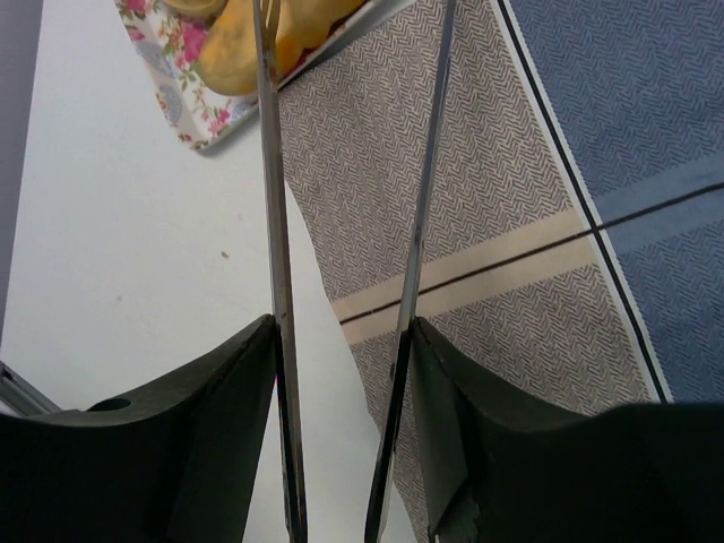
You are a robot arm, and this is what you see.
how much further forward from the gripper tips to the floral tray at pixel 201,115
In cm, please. 19.7cm
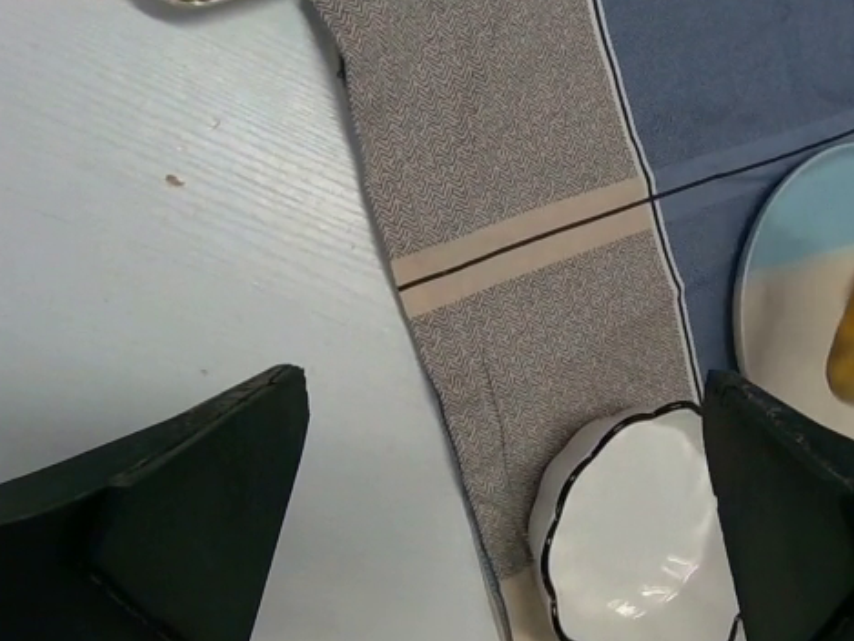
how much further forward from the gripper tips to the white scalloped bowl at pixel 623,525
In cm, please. 6.9cm
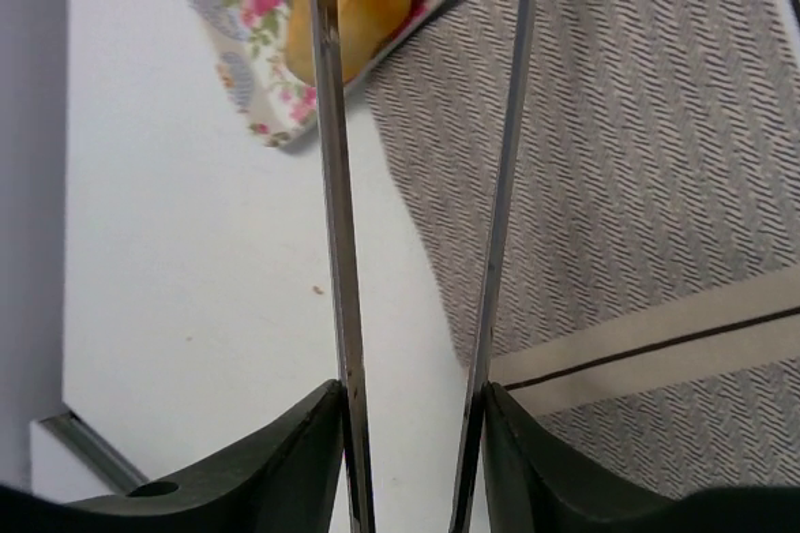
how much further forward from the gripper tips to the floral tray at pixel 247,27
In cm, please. 20.2cm
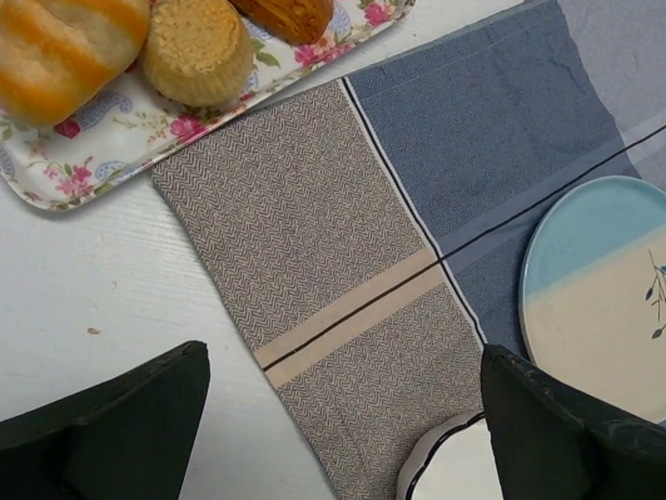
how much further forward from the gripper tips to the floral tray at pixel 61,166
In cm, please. 15.8cm
